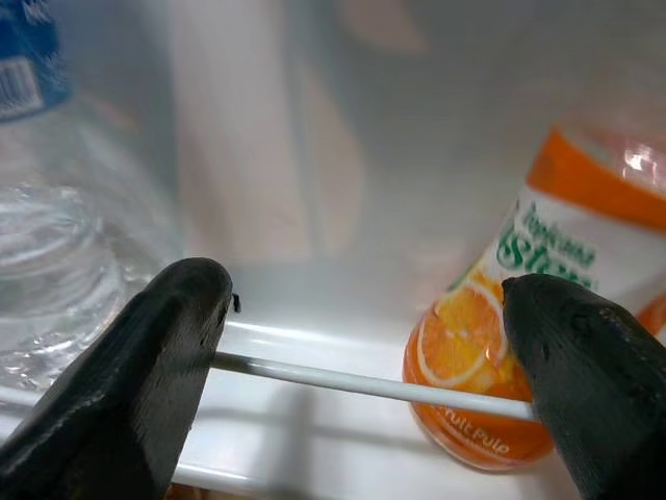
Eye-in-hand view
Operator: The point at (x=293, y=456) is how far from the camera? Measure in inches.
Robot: 6.0 inches
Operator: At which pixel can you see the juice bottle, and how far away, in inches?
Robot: (x=464, y=335), 5.2 inches
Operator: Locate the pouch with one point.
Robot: not found
